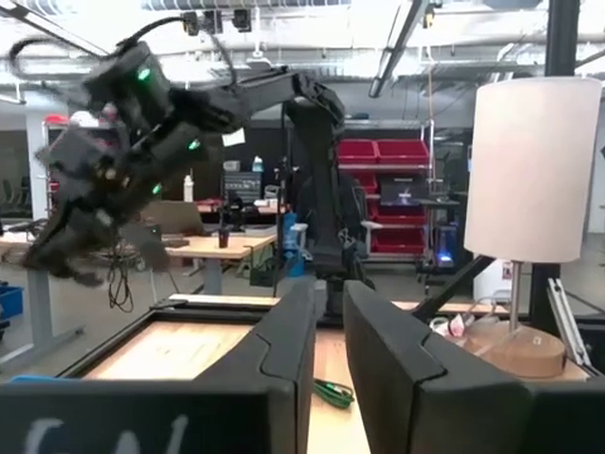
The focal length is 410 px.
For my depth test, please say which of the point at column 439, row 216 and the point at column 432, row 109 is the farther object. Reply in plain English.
Ranking the point at column 439, row 216 and the point at column 432, row 109 by depth, the farther comes out as the point at column 432, row 109.

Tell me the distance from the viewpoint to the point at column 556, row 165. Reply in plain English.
From where the picture was taken, the point at column 556, row 165 is about 54.2 centimetres away.

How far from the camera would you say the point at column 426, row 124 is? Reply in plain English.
Relative to the camera, the point at column 426, row 124 sits at a depth of 478.8 centimetres.

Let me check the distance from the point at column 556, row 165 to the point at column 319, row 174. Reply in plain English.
As the crow flies, the point at column 556, row 165 to the point at column 319, row 174 is 34.3 centimetres.

